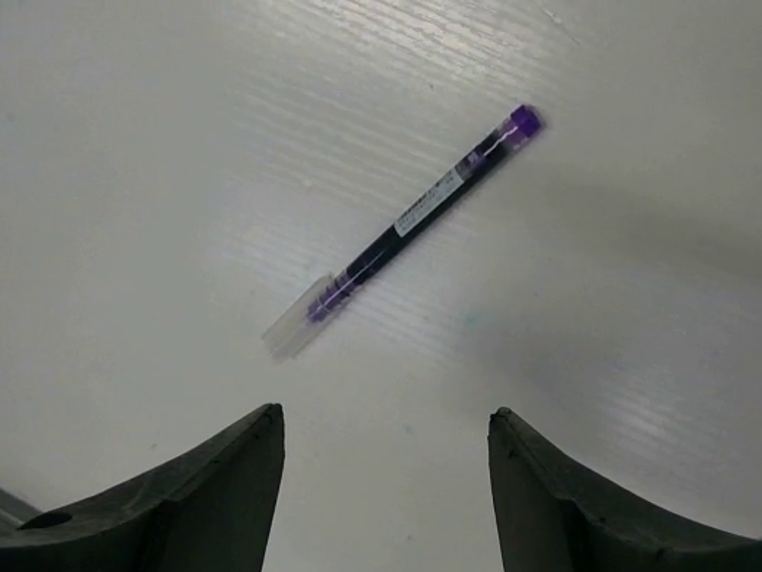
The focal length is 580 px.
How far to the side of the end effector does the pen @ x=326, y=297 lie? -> left: 0.026 meters
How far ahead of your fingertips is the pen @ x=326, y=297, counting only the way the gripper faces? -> roughly 0.079 meters
